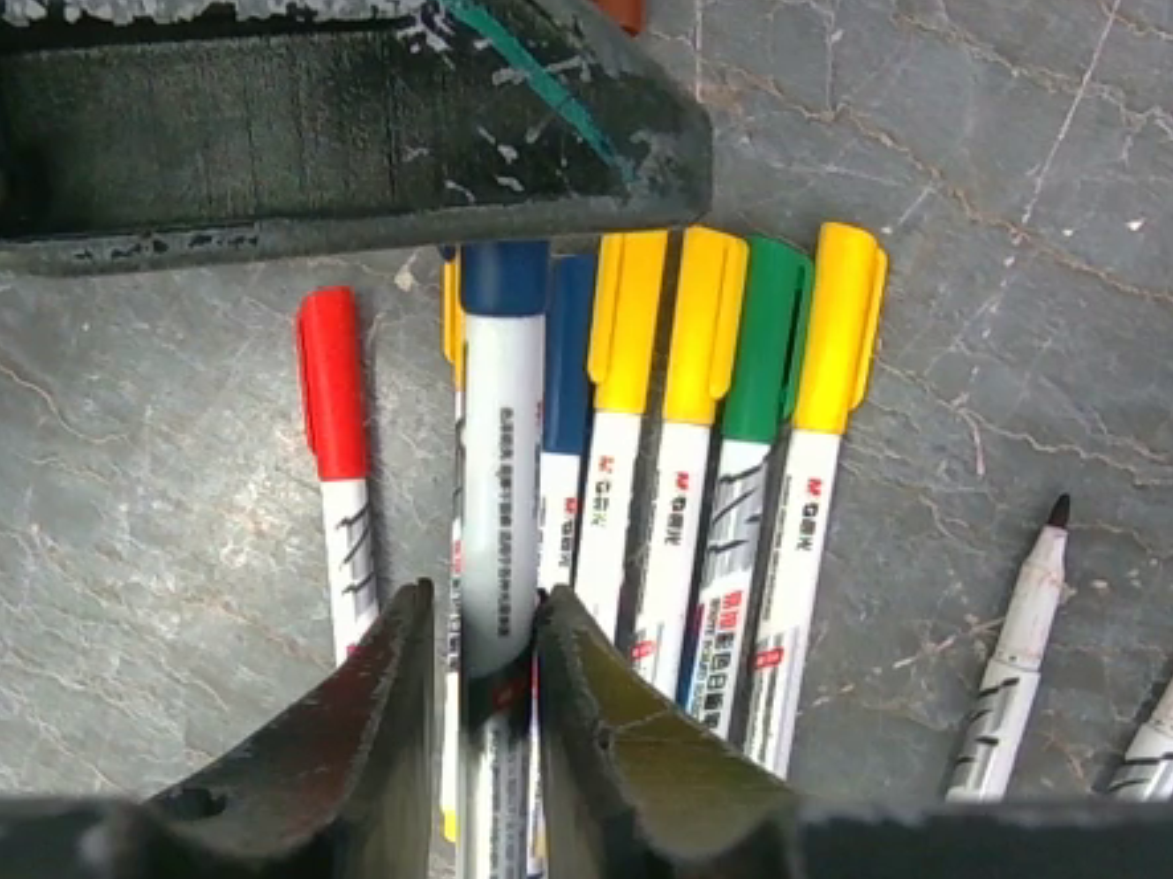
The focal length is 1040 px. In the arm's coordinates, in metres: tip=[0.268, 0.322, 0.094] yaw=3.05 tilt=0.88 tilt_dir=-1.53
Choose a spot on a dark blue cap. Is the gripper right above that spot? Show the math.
Dark blue cap: at (578, 271)
Where the gripper would land: (484, 617)
Offset right in the image ~ 0.008 m
Offset up in the image ~ 0.063 m
Image right, in the arm's axes = (cos(yaw), sin(yaw)) = (cos(3.05), sin(3.05)) = (-0.996, 0.091)
Image up, in the arm's axes = (-sin(yaw), cos(yaw)) = (-0.091, -0.996)
Move = offset right * image right + offset up * image up = 0.008 * (-0.996, 0.091) + 0.063 * (-0.091, -0.996) = (-0.014, -0.062) m
Goal = tip + move = (0.268, 0.322) + (-0.014, -0.062) = (0.254, 0.260) m
Length of the move = sqrt((-0.014)**2 + (-0.062)**2) = 0.064 m
Lined up (within 0.02 m)? 0.064 >= 0.02, so no
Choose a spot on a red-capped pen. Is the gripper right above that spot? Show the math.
Red-capped pen: at (329, 358)
Where the gripper would land: (484, 617)
Offset right in the image ~ -0.045 m
Offset up in the image ~ 0.046 m
Image right, in the arm's axes = (cos(yaw), sin(yaw)) = (cos(3.05), sin(3.05)) = (-0.996, 0.091)
Image up, in the arm's axes = (-sin(yaw), cos(yaw)) = (-0.091, -0.996)
Move = offset right * image right + offset up * image up = -0.045 * (-0.996, 0.091) + 0.046 * (-0.091, -0.996) = (0.041, -0.050) m
Goal = tip + move = (0.268, 0.322) + (0.041, -0.050) = (0.309, 0.272) m
Length of the move = sqrt(0.041**2 + (-0.050)**2) = 0.065 m
Lined up (within 0.02 m)? 0.065 >= 0.02, so no
